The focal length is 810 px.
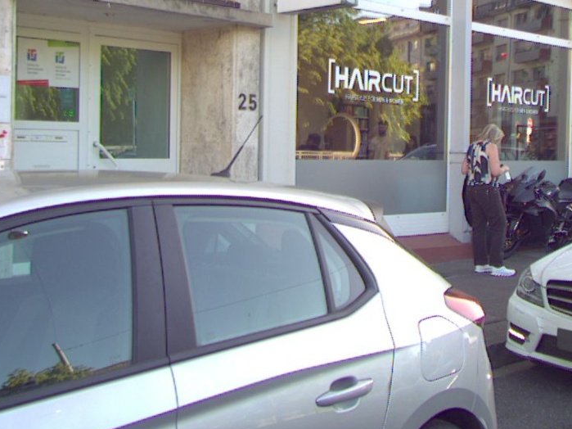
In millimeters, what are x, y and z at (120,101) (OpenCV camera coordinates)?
(-1907, -1255, 9252)

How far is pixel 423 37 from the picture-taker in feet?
33.4

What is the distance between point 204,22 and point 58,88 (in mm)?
1569

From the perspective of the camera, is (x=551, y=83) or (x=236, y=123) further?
(x=551, y=83)

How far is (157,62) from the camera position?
8635 mm

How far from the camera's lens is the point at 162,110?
8.62 metres

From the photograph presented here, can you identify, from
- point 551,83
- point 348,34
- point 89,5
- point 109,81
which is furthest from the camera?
point 348,34

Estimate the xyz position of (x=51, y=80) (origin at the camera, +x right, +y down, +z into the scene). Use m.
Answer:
(-2.14, -1.18, 7.32)

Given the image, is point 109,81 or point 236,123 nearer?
point 236,123

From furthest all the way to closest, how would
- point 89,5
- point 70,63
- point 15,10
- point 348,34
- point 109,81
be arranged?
point 348,34 → point 109,81 → point 70,63 → point 89,5 → point 15,10

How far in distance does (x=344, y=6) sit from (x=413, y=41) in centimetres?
157

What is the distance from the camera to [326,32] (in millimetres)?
15421

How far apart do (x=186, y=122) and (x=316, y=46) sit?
756 centimetres

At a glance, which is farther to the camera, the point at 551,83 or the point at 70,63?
the point at 551,83

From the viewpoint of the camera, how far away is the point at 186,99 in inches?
324

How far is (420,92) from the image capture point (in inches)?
383

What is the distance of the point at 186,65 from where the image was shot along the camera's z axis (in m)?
8.17

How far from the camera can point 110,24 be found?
7.68 metres

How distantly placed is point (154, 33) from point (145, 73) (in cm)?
90

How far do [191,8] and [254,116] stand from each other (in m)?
1.28

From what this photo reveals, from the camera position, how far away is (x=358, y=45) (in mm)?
16018

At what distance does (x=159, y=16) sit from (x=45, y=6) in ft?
3.41

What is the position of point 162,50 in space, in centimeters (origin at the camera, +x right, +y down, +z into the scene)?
(-133, -169, 858)
